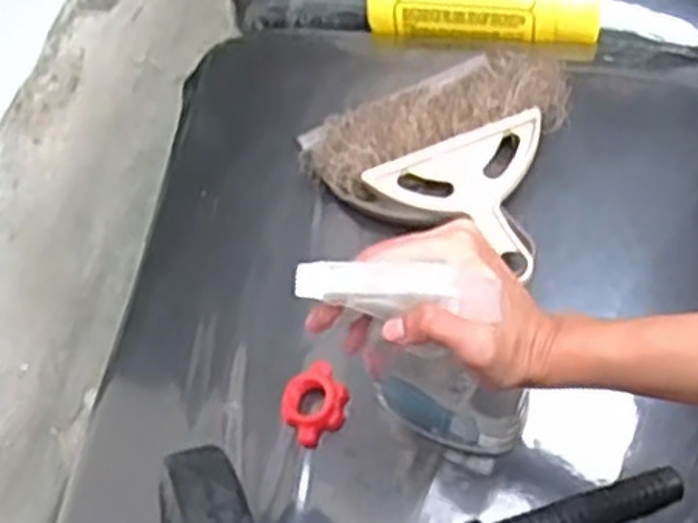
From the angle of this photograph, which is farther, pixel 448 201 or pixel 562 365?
pixel 448 201

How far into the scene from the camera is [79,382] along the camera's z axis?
1358mm

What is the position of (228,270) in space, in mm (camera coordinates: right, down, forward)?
(-79, 5, 677)

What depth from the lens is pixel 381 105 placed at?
687 mm

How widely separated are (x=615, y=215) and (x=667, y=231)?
0.134ft

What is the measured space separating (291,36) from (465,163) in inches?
10.15

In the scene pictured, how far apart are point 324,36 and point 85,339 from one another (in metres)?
0.698

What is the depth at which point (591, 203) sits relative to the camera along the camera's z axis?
2.211 ft

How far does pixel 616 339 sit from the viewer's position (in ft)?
1.472

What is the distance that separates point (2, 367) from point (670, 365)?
1132 millimetres

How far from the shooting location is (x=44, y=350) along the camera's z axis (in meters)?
1.391

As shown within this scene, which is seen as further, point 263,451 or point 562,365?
point 263,451

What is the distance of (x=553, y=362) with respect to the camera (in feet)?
1.507

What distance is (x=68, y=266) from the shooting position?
1.460 metres

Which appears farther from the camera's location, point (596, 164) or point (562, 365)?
point (596, 164)

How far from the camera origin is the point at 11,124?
158.9 cm

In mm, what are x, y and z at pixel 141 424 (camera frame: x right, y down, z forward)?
(-134, 107, 677)

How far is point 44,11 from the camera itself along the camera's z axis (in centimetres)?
207.8

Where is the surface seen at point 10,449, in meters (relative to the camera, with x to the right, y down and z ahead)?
(-0.422, 0.235, 1.324)

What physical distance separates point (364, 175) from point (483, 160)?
0.082 m

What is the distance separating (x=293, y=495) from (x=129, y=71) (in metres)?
1.119
